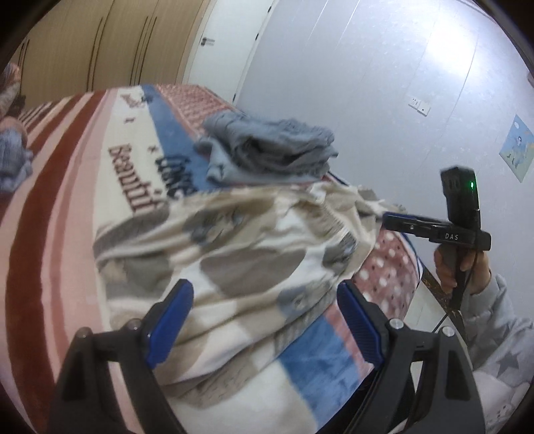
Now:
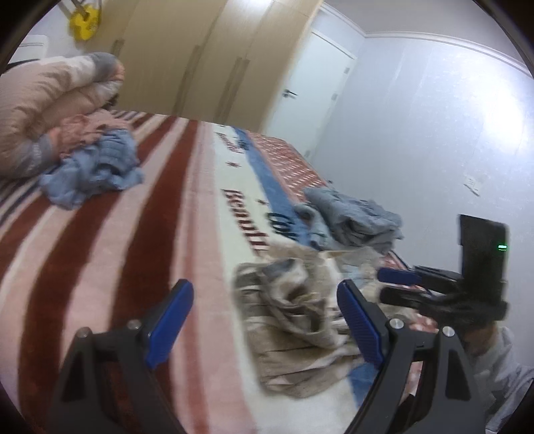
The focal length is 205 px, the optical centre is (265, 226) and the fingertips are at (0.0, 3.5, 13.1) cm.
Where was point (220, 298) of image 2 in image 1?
[85, 280]
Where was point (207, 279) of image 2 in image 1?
[73, 258]
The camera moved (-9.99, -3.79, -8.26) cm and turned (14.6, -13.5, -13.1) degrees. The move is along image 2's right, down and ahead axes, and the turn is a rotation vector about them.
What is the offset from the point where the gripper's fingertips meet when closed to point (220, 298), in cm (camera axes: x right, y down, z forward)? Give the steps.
Same point in image 1: (85, 280)
Lens distortion: too large to triangulate
Estimated depth: about 25.2 cm
Right of the camera: about -6.0 cm
Down from the camera: about 9.5 cm
Offset = (right, down, depth) - fingertips = (-6.0, 9.5, 25.2) - (0.0, 3.5, 13.1) = (-6.0, 6.0, 12.1) cm
Would closing now pinch that exact spot? no
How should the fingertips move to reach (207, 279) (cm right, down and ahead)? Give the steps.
Same point in image 1: (73, 258)
Lens distortion: too large to triangulate
Estimated depth: about 26.8 cm
Right of the camera: about -8.1 cm
Down from the camera: about 7.3 cm
Offset = (right, down, depth) - fingertips = (-8.1, 7.3, 26.8) - (0.0, 3.5, 13.1) = (-8.1, 3.8, 13.7) cm
Would closing now pinch that exact spot? no
